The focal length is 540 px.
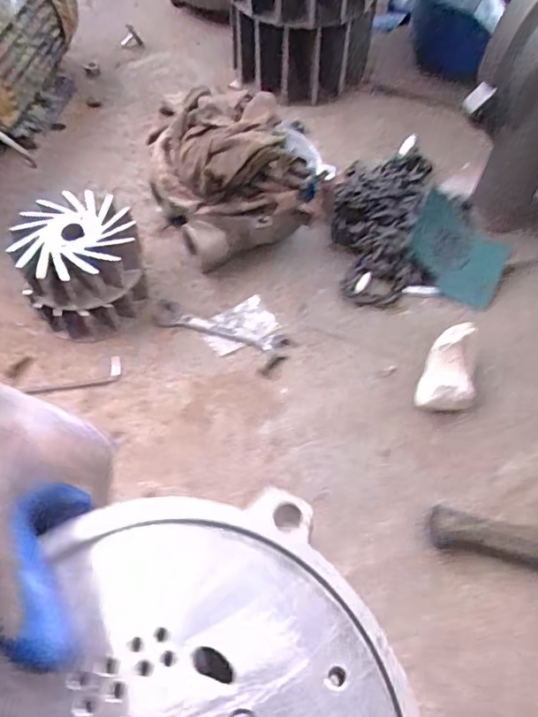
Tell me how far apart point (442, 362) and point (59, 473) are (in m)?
0.46

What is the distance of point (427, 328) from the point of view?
0.67m

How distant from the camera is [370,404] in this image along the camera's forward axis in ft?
2.01

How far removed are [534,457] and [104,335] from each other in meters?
0.50

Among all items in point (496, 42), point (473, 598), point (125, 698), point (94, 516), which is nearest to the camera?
point (125, 698)

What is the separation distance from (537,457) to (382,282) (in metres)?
0.27

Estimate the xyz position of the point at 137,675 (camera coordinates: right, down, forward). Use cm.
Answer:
(-5.1, 12.4, 21.3)

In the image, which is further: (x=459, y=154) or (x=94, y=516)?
(x=459, y=154)

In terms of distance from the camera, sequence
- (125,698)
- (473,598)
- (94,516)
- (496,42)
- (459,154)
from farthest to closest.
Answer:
(459,154)
(496,42)
(473,598)
(94,516)
(125,698)

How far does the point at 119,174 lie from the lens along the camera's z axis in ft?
2.67

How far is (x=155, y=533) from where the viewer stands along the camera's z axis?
241 mm

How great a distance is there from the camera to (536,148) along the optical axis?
26.37 inches

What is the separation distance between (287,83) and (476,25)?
0.33 meters

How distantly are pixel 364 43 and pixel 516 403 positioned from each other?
2.244 feet

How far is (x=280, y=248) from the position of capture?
735 millimetres

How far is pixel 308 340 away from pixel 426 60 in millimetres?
607

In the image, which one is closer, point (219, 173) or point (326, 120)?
point (219, 173)

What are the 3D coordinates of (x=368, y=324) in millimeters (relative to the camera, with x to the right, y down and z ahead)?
(123, -41, 668)

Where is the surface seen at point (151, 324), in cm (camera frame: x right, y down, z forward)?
(-14.2, -4.1, 65.7)

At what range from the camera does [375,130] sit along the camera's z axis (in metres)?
0.86

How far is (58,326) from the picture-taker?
2.127 ft

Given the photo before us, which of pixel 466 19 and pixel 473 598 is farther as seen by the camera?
pixel 466 19

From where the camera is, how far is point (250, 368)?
63.4 cm
